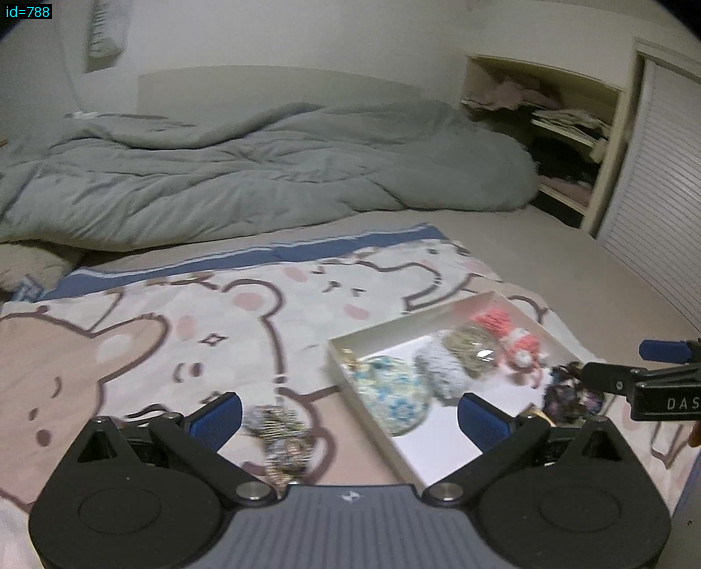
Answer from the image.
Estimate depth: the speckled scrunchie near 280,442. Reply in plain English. The speckled scrunchie near 280,442 has a depth from the camera of 285 millimeters.
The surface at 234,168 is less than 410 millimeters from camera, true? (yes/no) No
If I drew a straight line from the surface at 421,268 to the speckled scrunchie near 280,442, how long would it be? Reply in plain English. distance from the surface at 421,268 to the speckled scrunchie near 280,442 is roughly 454 millimeters
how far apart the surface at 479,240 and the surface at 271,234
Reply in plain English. Taking depth into account, the surface at 479,240 and the surface at 271,234 are 527 millimeters apart.
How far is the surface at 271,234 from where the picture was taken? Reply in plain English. Measured from the camera, the surface at 271,234 is 703 millimeters away.
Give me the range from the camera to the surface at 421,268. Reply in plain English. The surface at 421,268 appears at a camera distance of 628 millimeters.
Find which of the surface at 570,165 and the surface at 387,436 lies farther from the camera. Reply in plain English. Between the surface at 570,165 and the surface at 387,436, the more distant from the lens is the surface at 570,165.
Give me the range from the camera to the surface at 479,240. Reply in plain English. The estimated depth of the surface at 479,240 from the camera is 802 millimeters.
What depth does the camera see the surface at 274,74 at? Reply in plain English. The distance from the camera to the surface at 274,74 is 915 millimeters.
